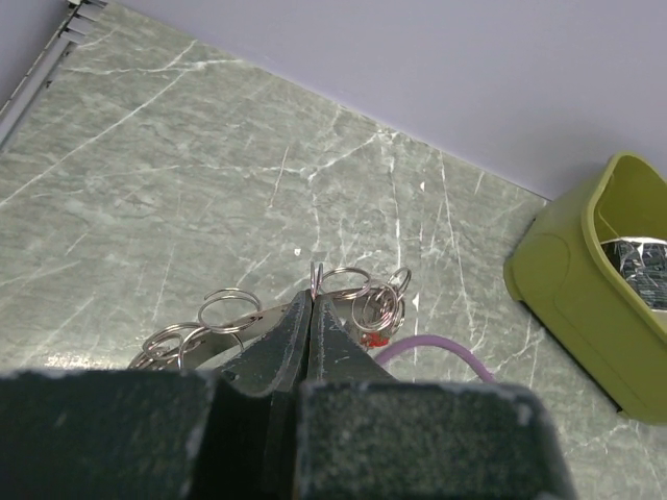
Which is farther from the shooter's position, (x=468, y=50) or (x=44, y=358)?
(x=468, y=50)

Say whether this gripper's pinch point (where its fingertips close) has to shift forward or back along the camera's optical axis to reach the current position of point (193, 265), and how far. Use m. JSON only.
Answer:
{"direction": "forward", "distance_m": 0.300}

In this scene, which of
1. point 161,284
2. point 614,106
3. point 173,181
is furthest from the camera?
point 614,106

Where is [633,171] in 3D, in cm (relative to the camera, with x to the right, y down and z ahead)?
(47.3, -12.8, 63.4)

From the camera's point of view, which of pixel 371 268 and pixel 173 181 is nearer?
pixel 173 181

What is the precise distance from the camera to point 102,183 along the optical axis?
1.452ft

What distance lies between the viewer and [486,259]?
64.1 cm

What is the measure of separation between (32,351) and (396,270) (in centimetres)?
41.4

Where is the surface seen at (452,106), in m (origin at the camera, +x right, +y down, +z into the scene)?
(0.185, -0.223, 0.621)

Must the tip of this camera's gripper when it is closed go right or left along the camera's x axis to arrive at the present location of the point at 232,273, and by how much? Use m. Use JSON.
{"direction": "left", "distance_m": 0.107}

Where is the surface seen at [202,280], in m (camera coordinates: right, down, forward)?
(-0.142, 0.031, 0.447)

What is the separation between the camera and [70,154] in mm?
440

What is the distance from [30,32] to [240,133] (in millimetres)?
262

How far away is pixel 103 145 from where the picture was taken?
45.9 centimetres

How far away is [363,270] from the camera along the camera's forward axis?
1.763 ft

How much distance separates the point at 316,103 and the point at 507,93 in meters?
0.279

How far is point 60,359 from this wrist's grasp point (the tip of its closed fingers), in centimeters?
33.4

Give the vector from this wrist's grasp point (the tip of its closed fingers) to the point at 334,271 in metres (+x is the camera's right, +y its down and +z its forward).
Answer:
(0.008, 0.006, 0.359)

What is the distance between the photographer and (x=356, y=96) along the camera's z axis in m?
0.631

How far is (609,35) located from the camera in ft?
1.611

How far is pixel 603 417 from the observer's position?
61.7 cm

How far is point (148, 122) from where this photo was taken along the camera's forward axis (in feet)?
1.619

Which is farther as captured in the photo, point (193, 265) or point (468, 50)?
point (468, 50)

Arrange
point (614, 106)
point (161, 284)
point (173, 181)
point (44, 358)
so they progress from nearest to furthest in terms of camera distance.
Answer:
point (44, 358) → point (161, 284) → point (173, 181) → point (614, 106)

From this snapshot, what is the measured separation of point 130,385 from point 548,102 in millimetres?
686

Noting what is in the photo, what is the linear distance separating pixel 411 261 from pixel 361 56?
0.974 ft

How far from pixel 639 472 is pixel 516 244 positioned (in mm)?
381
